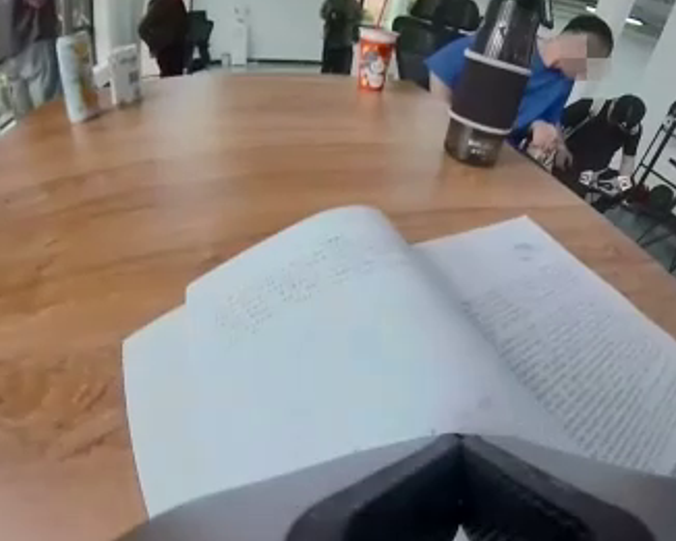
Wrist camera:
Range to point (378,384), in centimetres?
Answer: Roughly 14.5 centimetres from the viewpoint.
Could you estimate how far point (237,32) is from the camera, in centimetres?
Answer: Looks like 511.0 centimetres.
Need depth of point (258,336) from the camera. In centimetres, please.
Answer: It's about 17.8 centimetres away.
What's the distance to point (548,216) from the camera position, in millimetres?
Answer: Its depth is about 313 millimetres.
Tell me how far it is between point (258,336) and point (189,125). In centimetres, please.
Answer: Roughly 41.5 centimetres.
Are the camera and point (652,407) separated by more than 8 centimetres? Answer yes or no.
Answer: Yes
